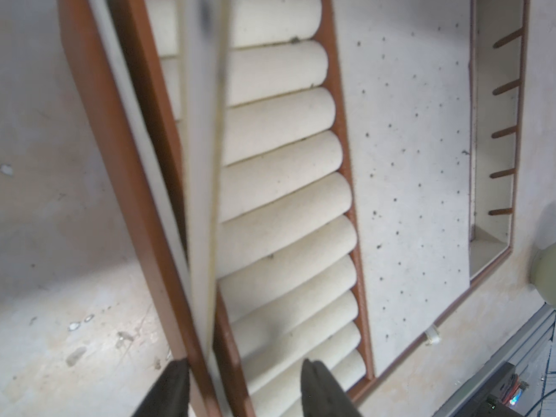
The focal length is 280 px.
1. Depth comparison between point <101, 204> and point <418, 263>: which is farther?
point <418, 263>
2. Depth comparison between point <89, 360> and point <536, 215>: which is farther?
point <536, 215>
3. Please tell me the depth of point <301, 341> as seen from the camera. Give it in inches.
4.0
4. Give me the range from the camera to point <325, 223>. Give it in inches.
4.1
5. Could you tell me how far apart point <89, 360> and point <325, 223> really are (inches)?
4.5
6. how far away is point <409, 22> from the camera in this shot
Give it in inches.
4.6
